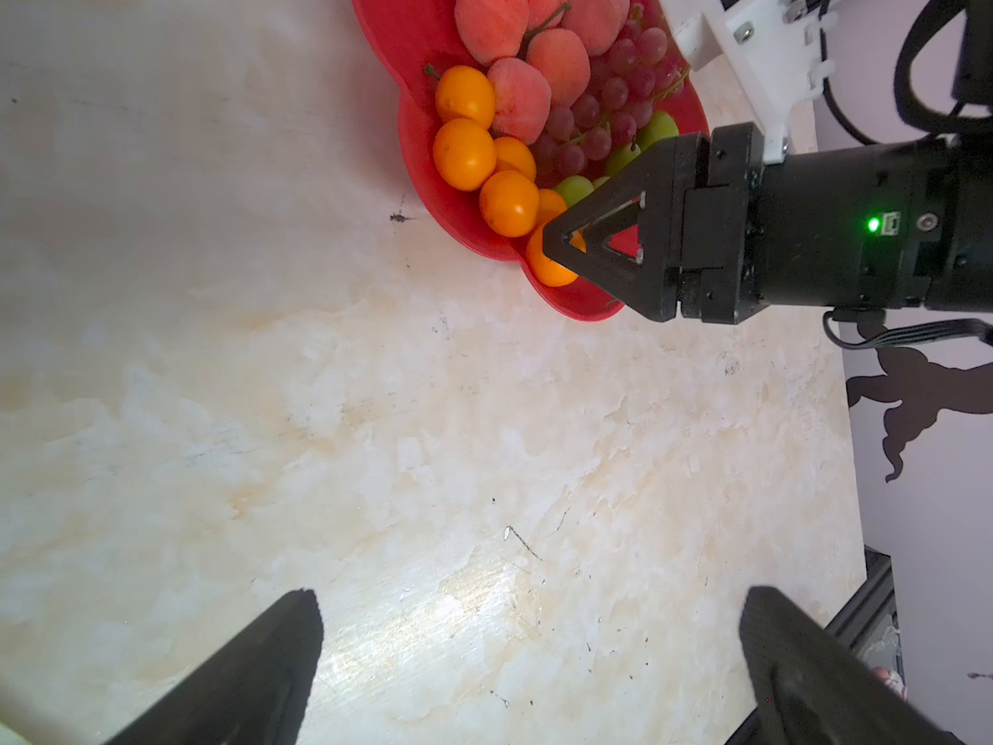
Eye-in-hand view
### Across and up/down, how far is the fruit bowl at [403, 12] from where the TCP is pointing? Roughly is fine.
About 6 centimeters left and 13 centimeters up.

### Does the extended centerline of the gripper come within 5 centimeters of the peach at [522, 90]? (yes/no)
no

### Going 51 centimeters along the direction the fingers point: short of the peach at [522, 90] still? (yes/no)
no

### Tool tip moves 9 centimeters along its heading. Still short of the fruit bowl afterwards? (yes/no)
yes

